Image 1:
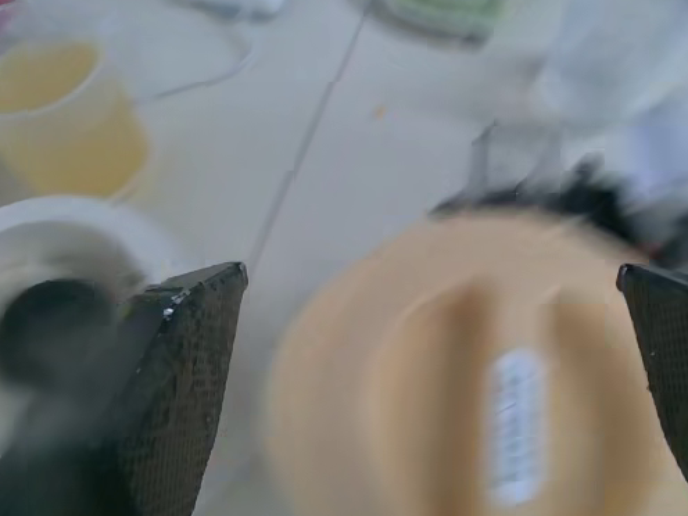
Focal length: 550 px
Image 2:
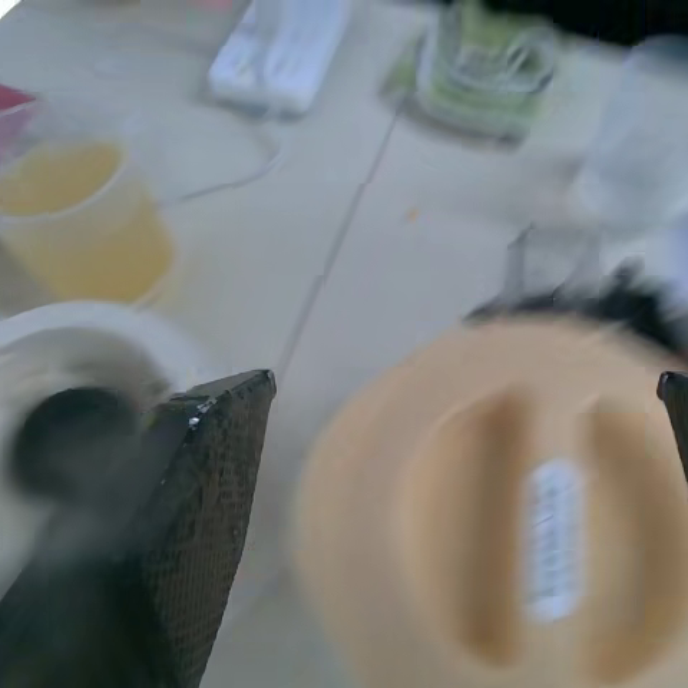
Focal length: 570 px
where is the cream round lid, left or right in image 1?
right
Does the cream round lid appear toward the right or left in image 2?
right
